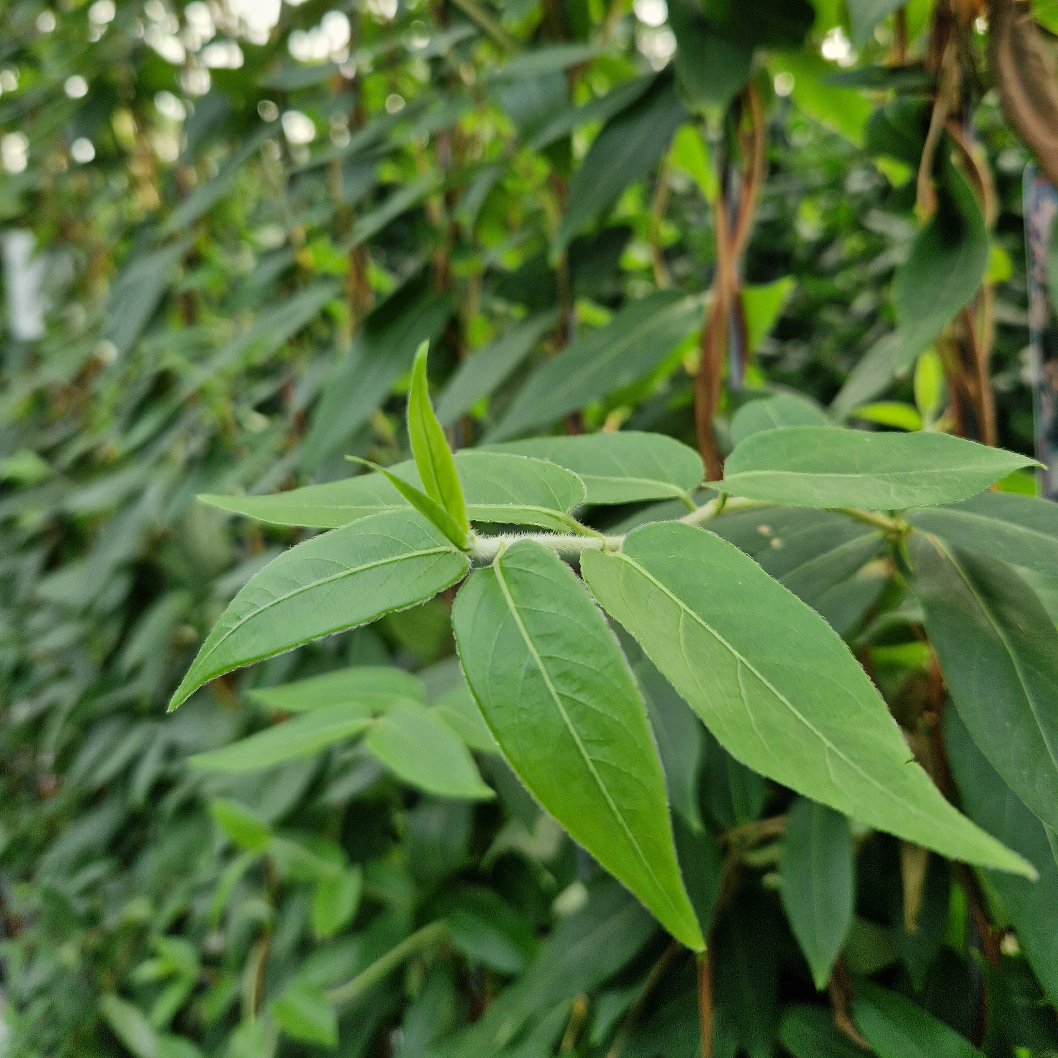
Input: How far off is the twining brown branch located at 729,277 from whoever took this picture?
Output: 38.5 cm.
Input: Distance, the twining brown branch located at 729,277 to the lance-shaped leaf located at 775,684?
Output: 23.0 cm.
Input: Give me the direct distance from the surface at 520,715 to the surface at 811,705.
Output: 5.0 cm.
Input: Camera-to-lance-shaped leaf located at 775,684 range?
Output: 18.8 cm.
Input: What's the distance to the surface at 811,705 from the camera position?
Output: 18.5 cm.
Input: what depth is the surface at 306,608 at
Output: 19.3 cm.
